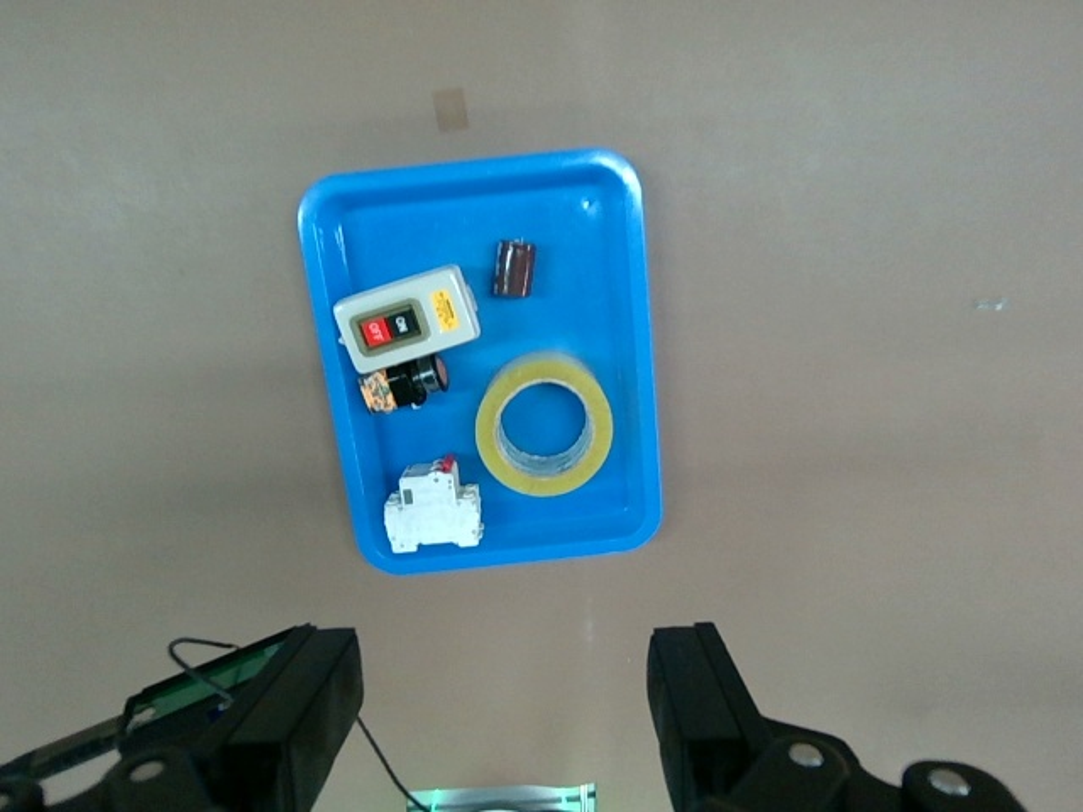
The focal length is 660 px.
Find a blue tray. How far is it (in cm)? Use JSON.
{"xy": [381, 227], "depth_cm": 52.6}
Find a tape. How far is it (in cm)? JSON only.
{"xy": [535, 474], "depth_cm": 54.1}
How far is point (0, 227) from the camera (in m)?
0.517
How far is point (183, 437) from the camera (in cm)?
56.4
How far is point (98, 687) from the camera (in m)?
0.622
